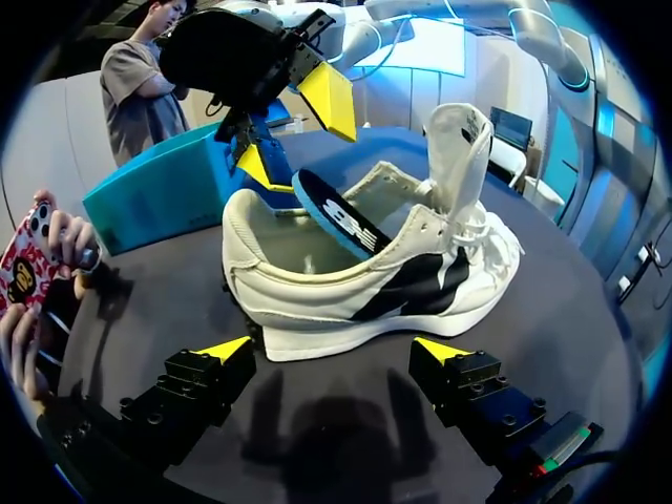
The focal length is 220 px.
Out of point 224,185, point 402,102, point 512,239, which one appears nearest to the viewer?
point 512,239

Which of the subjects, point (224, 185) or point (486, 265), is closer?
point (486, 265)

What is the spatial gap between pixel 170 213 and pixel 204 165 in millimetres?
103

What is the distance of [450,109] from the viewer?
11.2cm

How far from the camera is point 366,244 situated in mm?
122

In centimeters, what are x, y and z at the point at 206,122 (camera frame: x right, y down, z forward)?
(-141.5, -149.3, 182.4)

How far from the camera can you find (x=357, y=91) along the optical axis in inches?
65.03

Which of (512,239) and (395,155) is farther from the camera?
(395,155)

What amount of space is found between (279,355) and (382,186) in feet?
0.494

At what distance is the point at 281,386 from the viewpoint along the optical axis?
0.148 m

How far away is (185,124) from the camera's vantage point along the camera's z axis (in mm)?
606

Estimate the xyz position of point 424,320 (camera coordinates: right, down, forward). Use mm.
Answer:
(71, 50, 159)

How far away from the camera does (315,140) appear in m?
0.695

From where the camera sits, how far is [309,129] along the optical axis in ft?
6.543

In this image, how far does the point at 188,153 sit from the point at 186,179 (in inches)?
1.53

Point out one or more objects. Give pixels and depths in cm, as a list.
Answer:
- shoe (314, 306): 12.5 cm
- half-raised insole (342, 214): 12.4 cm

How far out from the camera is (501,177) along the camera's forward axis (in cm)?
96.9

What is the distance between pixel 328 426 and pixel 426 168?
0.528m
